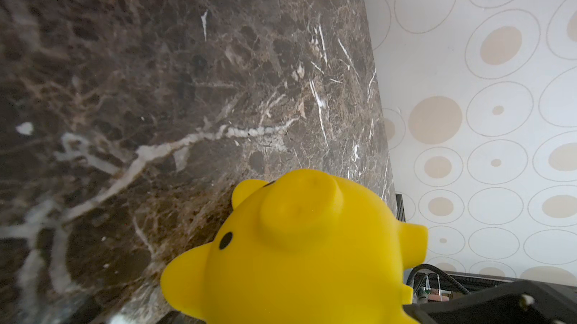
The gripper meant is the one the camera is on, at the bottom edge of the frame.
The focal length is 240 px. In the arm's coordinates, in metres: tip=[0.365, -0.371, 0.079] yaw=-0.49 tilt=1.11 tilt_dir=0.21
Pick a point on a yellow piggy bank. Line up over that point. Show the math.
Yellow piggy bank: at (308, 289)
Spot straight below the gripper: (295, 323)
Error right in the image ≈ -0.014 m (as if seen from straight overhead; perspective puts the point's pixel right of the landing spot)
Error up in the image ≈ 0.016 m
Image right, in the arm's axes = (cos(yaw), sin(yaw)) = (cos(-0.49), sin(-0.49)) = (0.882, -0.471)
Image up, in the arm's axes = (-sin(yaw), cos(yaw)) = (0.471, 0.882)
Move = error right × image right + error up × image up = -0.014 × (0.882, -0.471) + 0.016 × (0.471, 0.882) = (-0.005, 0.021) m
New position = tip + move = (0.365, -0.371) + (-0.005, 0.021) = (0.360, -0.350) m
Distance to move = √((-0.005)² + 0.021²) = 0.022 m
Lined up before the move (within 0.02 m)? 0.022 ≥ 0.02, so no
